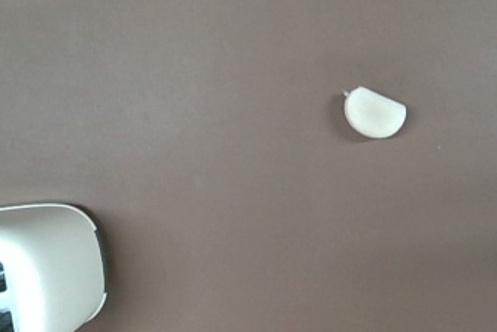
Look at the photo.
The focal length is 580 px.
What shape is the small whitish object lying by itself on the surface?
Roughly a half-moon
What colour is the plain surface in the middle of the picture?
Brown
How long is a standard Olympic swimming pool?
50 metres
In this image, is the thing at x=375, y=114 narrower than 10 centimeters? Reply YES or NO.
YES
The length of the thing at x=375, y=114 is what? No need to be exact.
6 centimeters
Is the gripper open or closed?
It can't be told from this photo, as no pair of jaws is clearly in view.
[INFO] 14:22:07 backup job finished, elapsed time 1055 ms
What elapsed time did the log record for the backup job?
The log recorded an elapsed time of 1055 ms.
